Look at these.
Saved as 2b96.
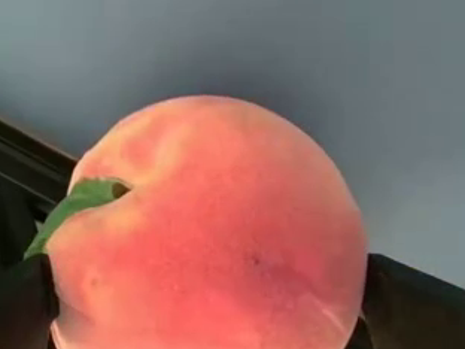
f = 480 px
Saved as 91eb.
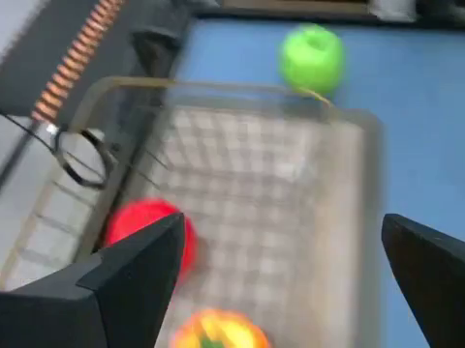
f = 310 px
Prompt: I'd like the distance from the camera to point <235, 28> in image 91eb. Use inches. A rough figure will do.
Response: 19 in

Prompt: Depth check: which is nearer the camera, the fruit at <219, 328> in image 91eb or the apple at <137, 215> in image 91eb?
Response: The fruit

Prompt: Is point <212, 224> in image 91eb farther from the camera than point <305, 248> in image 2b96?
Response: Yes

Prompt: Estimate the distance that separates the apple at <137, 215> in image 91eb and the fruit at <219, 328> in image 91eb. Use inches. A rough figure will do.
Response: 5 in

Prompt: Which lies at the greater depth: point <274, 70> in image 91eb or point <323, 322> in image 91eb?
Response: Point <274, 70> in image 91eb

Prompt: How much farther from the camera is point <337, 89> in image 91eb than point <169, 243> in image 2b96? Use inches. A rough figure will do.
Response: 12 in

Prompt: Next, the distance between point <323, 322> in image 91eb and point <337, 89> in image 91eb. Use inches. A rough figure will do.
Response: 11 in

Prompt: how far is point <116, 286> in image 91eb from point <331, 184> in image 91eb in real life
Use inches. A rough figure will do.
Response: 12 in

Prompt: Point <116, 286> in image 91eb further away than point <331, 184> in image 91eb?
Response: No

